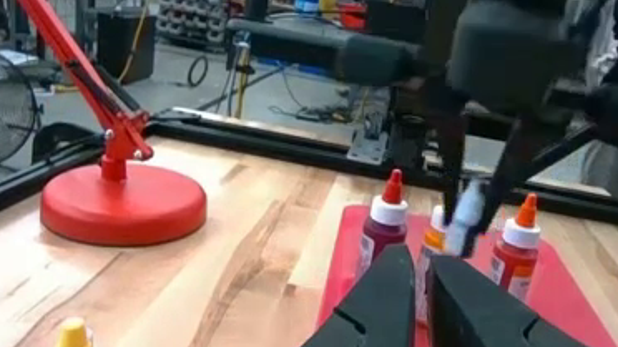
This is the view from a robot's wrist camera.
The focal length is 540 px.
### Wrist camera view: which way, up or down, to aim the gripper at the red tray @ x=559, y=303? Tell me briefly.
Needs to go down.

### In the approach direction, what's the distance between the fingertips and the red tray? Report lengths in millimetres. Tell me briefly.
Approximately 317 mm.

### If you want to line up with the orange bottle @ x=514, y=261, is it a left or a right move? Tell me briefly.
Going by the photo, right.

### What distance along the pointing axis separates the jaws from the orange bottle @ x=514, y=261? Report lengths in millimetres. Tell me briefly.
Approx. 266 mm.

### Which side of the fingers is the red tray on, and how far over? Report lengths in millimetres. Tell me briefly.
Close to 152 mm right.

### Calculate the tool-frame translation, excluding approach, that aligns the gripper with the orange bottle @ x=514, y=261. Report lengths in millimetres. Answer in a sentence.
Go 93 mm right and 144 mm down.

